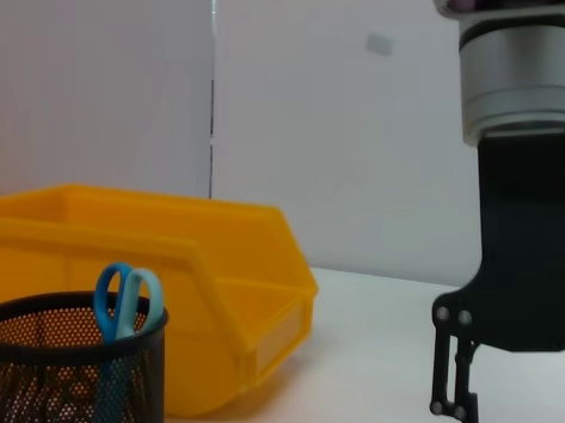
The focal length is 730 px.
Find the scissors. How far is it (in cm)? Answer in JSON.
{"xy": [115, 328], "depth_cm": 35.2}
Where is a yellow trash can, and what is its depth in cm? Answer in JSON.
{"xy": [229, 263], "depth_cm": 56.2}
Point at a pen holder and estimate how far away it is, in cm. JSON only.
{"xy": [60, 373], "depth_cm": 30.2}
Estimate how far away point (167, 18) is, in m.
0.758
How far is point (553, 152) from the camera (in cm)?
29.6
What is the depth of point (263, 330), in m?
0.459
